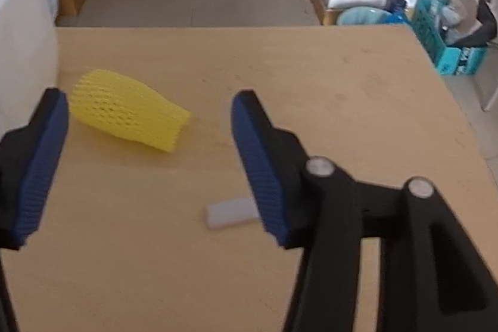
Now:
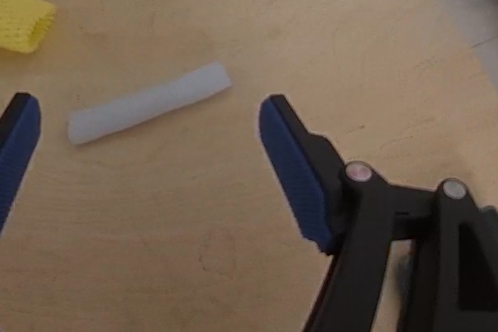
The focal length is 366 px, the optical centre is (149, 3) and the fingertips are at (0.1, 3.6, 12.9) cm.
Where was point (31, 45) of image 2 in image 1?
[174, 146]
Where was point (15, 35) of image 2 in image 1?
[161, 136]
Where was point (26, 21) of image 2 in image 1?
[172, 126]
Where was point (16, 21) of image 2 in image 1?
[163, 125]
